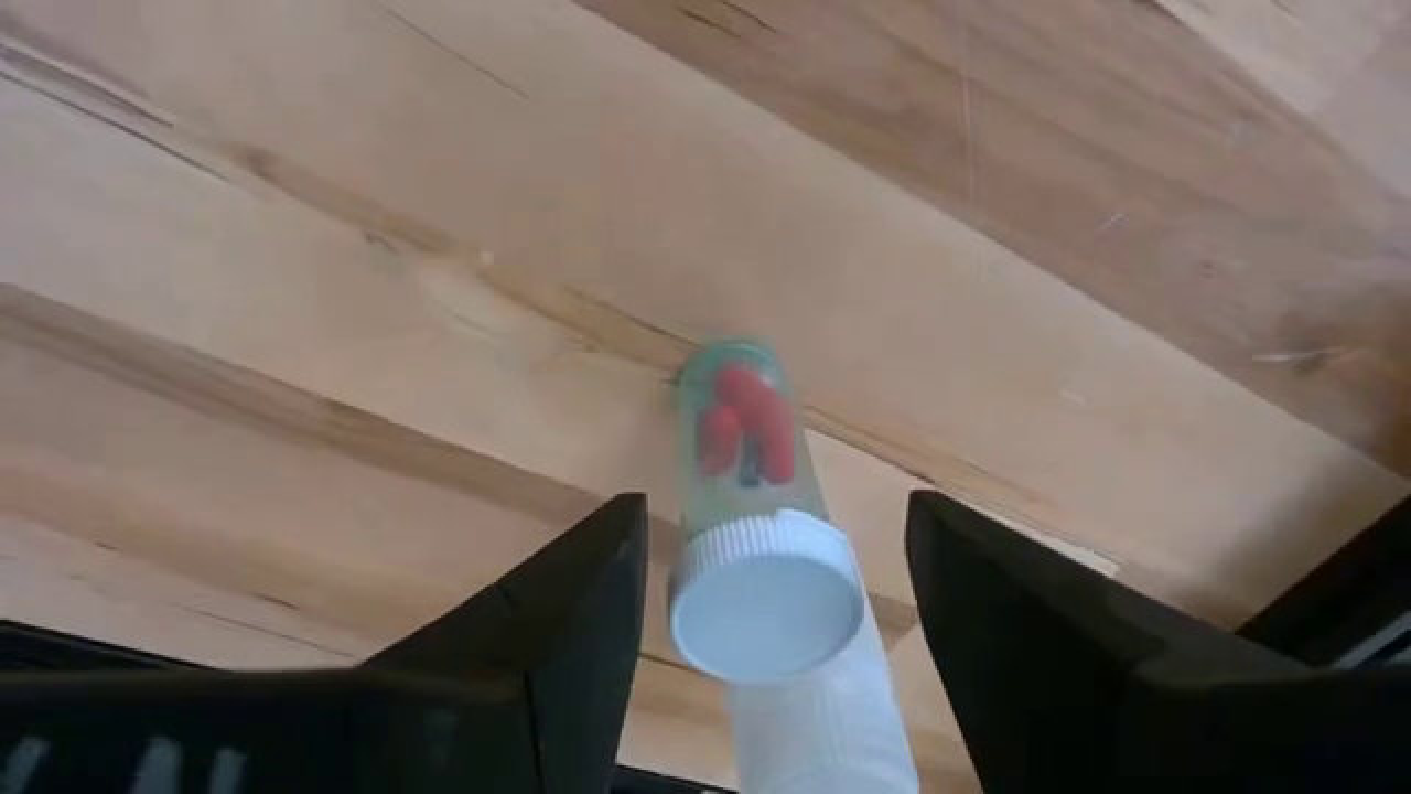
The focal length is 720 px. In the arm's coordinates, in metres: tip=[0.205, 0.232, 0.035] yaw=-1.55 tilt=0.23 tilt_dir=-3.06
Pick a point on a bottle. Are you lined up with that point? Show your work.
Bottle: at (755, 563)
Going straight down, the gripper lands at: (789, 518)
Gap right in the image: about -0.006 m
Gap up in the image: about 0.006 m (measured parallel to the ground, though from here the point appears below the landing spot)
Image right, in the arm's axes = (cos(yaw), sin(yaw)) = (cos(-1.55), sin(-1.55)) = (0.021, -1.000)
Image up, in the arm's axes = (-sin(yaw), cos(yaw)) = (1.000, 0.021)
Move = gap right * image right + gap up * image up = -0.006 * (0.021, -1.000) + 0.006 * (1.000, 0.021) = (0.006, 0.006) m
Goal = tip + move = (0.205, 0.232) + (0.006, 0.006) = (0.211, 0.238) m
Length of the move = sqrt(0.006^2 + 0.006^2) = 0.008 m
Lined up (within 0.02 m)? 0.008 < 0.02, so yes
